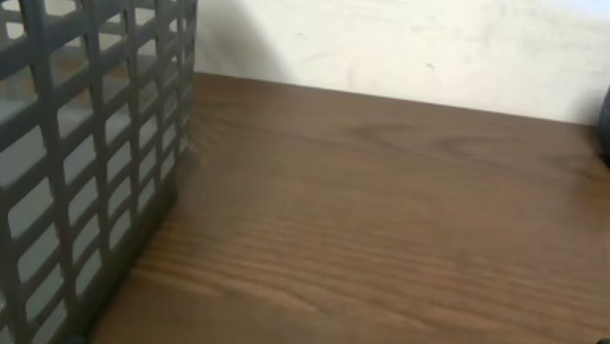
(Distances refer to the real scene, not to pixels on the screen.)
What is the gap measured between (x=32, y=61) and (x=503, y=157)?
425 millimetres

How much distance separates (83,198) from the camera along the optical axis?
0.779ft

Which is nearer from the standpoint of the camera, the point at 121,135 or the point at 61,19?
the point at 61,19

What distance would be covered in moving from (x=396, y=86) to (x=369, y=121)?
0.08m

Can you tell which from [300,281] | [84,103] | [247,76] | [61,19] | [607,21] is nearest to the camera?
[61,19]

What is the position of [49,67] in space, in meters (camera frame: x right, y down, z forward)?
(-0.090, -0.037, 0.188)

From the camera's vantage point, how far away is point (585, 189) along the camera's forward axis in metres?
0.45

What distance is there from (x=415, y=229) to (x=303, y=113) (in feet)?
0.68

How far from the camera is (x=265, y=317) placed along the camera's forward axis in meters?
0.31

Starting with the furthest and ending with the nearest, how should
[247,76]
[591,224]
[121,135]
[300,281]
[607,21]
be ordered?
[247,76] > [607,21] > [591,224] > [300,281] > [121,135]

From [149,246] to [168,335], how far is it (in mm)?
81

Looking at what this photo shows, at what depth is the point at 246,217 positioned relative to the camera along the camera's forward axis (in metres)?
0.39

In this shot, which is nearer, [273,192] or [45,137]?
[45,137]

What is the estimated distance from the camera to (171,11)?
0.30 meters

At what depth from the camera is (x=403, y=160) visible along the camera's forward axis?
47.9 cm

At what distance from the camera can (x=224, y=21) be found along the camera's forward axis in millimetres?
592

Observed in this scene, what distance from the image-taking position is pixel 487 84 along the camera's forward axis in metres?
0.57

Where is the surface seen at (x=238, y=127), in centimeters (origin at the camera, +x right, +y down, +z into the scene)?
(-6.5, -4.4, 51.6)

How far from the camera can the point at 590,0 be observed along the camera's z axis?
0.51 m

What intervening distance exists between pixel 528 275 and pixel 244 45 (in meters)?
0.40

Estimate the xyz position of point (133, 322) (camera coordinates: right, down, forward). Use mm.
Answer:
(-99, 88, 302)

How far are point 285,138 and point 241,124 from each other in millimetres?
50
